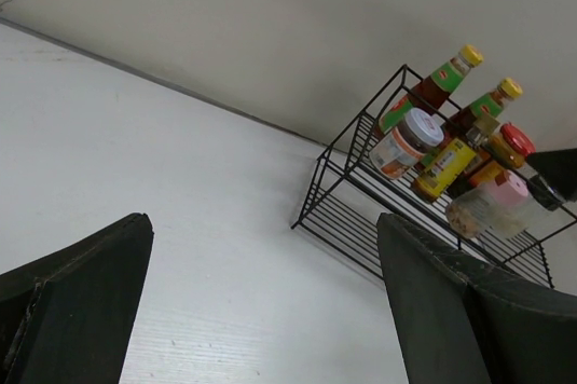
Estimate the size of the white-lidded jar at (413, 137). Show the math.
True span: about 10.1 cm
Edge pixels: (380, 171), (432, 119)
Span in the image = sqrt((432 - 380)^2 + (171 - 119)^2) = 74 px
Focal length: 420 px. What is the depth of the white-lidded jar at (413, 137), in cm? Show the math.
Distance = focal length * true span / span in the image = 420 * 10.1 / 74 = 57.3 cm
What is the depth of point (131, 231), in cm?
12.7
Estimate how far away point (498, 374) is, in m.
0.073
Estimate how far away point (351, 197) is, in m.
0.792
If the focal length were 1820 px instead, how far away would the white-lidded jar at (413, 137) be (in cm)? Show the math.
Distance = focal length * true span / span in the image = 1820 * 10.1 / 74 = 248.4 cm
